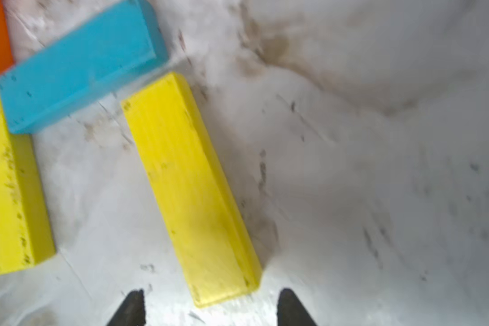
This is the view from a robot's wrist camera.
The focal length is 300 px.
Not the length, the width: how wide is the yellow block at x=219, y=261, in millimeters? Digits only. 31
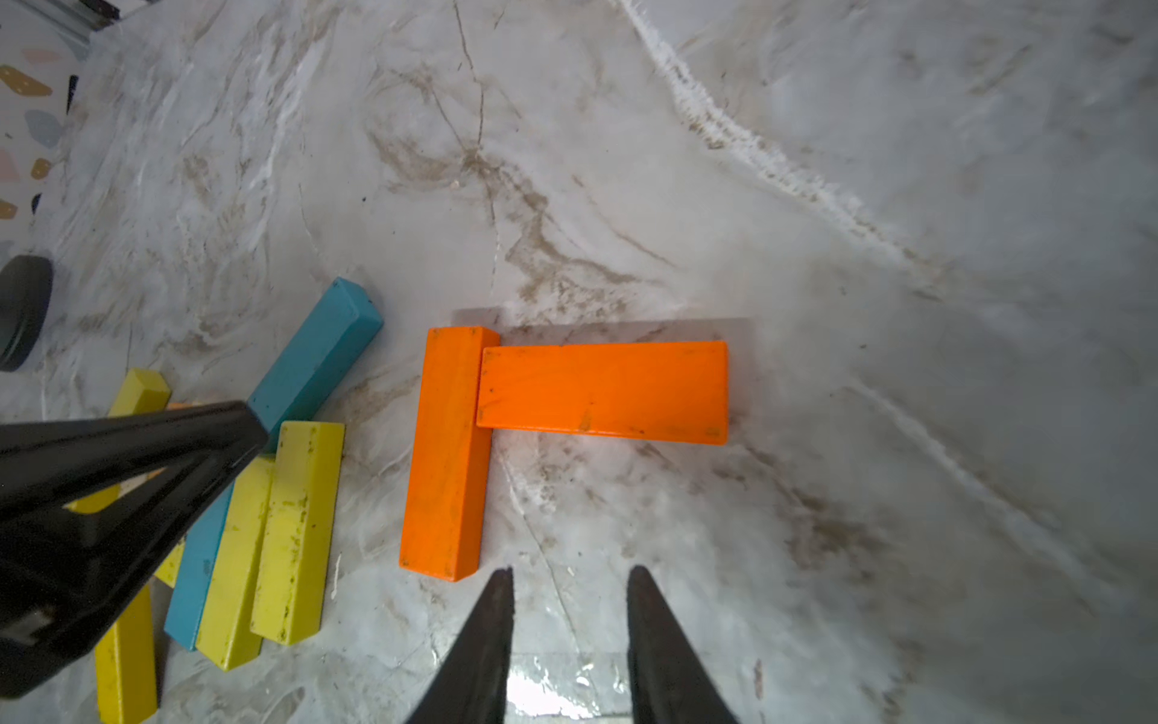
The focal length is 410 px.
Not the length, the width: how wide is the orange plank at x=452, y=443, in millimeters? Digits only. 31
